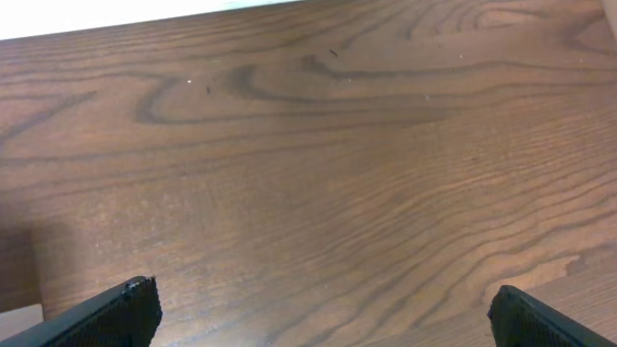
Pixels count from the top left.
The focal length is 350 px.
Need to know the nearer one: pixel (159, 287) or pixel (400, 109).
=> pixel (159, 287)
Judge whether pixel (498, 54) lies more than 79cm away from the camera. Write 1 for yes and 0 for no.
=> 0
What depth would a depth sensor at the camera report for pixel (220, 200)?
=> 33.1cm
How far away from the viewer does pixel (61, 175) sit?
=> 31.8cm
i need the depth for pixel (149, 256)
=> 31.4cm
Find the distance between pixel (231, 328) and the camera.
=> 31.0cm
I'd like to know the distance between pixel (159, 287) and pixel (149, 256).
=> 2.8cm
